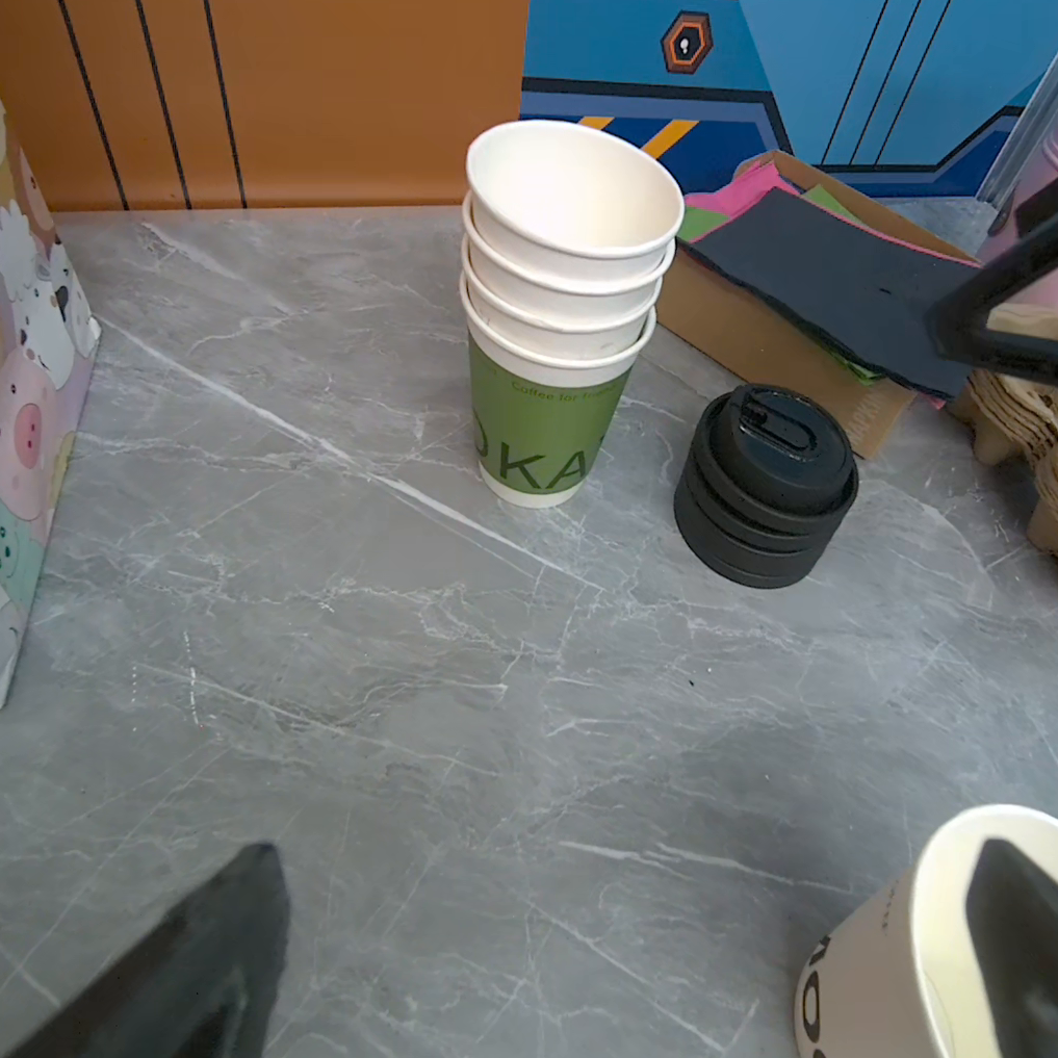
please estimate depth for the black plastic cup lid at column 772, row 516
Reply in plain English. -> The camera sees the black plastic cup lid at column 772, row 516 at a depth of 0.346 metres.
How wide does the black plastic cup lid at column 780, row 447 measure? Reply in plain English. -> For the black plastic cup lid at column 780, row 447, the width is 0.078 metres.
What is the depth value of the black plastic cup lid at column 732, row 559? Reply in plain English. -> Relative to the camera, the black plastic cup lid at column 732, row 559 sits at a depth of 0.370 metres.
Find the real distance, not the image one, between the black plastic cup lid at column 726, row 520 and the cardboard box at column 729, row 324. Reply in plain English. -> In the real scene, the black plastic cup lid at column 726, row 520 and the cardboard box at column 729, row 324 are separated by 0.160 metres, point to point.
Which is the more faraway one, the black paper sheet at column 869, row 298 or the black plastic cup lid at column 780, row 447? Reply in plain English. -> Of the black paper sheet at column 869, row 298 and the black plastic cup lid at column 780, row 447, the more distant from the viewpoint is the black paper sheet.
